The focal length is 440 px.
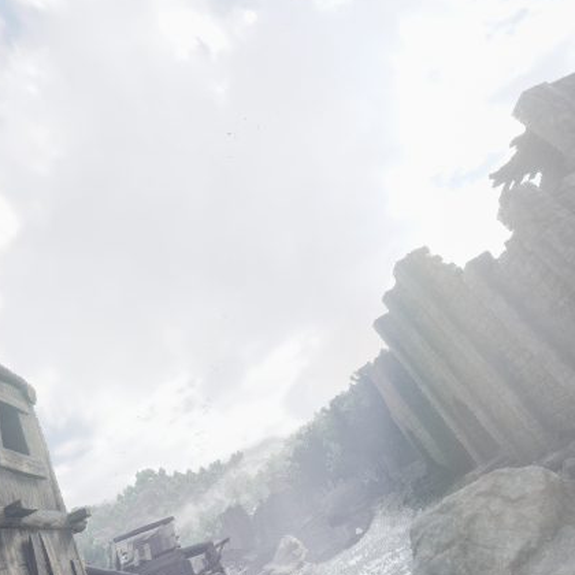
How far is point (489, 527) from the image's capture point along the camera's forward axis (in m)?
15.2

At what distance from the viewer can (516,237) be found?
61.9 feet

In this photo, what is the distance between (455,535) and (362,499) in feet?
147

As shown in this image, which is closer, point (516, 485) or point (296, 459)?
point (516, 485)

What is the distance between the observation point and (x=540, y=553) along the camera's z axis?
13.5 meters

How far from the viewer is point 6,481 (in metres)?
6.25

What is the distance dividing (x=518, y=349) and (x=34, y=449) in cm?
2169

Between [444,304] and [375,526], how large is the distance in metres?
27.9

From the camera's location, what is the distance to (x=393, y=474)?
67850mm

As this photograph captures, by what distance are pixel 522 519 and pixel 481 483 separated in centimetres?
212

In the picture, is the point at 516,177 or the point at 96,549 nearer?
the point at 516,177

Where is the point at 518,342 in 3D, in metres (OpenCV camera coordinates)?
(10.93, 2.63, 22.33)

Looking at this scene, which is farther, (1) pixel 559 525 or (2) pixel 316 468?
(2) pixel 316 468

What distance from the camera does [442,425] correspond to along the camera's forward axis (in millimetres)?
37586

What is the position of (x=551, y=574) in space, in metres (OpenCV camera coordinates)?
(6.95, 7.65, 12.69)

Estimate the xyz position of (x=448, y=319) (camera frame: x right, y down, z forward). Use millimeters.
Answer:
(9037, 1803, 26137)

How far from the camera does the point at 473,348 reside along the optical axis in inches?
998

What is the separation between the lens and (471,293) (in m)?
23.6

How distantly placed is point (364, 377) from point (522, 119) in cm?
3399

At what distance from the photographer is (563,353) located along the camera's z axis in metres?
19.8

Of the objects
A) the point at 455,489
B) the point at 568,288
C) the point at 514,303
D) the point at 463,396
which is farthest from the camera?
the point at 455,489

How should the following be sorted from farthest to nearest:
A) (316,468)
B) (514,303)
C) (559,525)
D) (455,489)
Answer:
(316,468)
(455,489)
(514,303)
(559,525)

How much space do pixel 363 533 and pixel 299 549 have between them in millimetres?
11658
